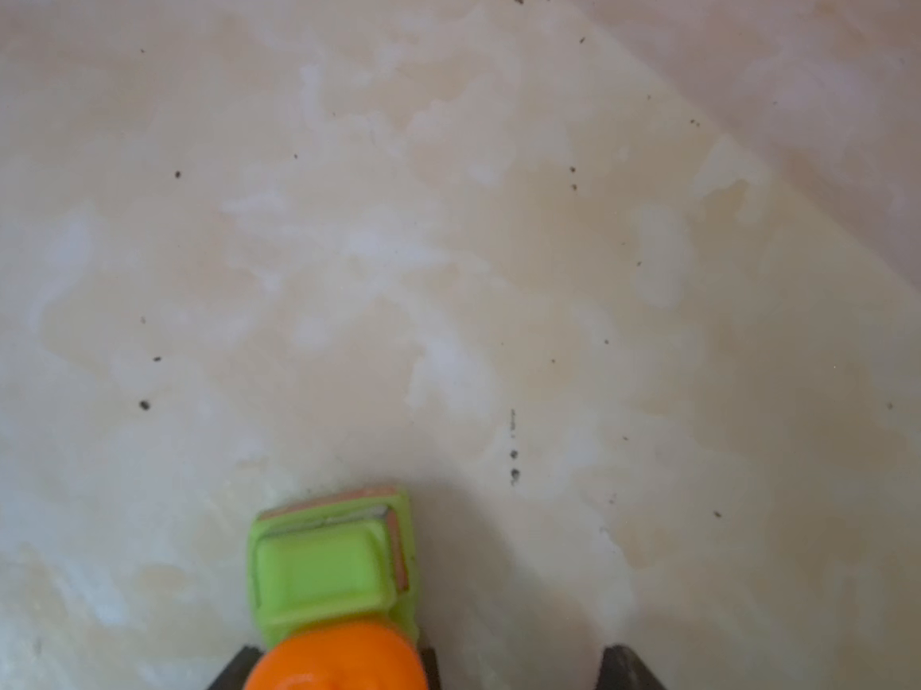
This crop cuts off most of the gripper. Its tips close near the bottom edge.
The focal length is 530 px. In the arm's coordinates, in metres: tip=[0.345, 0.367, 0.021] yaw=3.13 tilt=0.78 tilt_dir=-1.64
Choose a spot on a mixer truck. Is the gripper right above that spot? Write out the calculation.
Mixer truck: pixel (340, 661)
Going straight down, the gripper lands at: (427, 675)
Error right in the image ≈ -0.012 m
Error up in the image ≈ 0.007 m
Image right, in the arm's axes = (cos(yaw), sin(yaw)) = (cos(3.13), sin(3.13)) = (-1.000, 0.012)
Image up, in the arm's axes = (-sin(yaw), cos(yaw)) = (-0.012, -1.000)
Move = error right × image right + error up × image up = -0.012 × (-1.000, 0.012) + 0.007 × (-0.012, -1.000) = (0.012, -0.007) m
Goal = tip + move = (0.345, 0.367) + (0.012, -0.007) = (0.357, 0.360) m
Length of the move = √(0.012² + (-0.007)²) = 0.014 m
Lined up (within 0.02 m)? 0.014 < 0.02, so yes
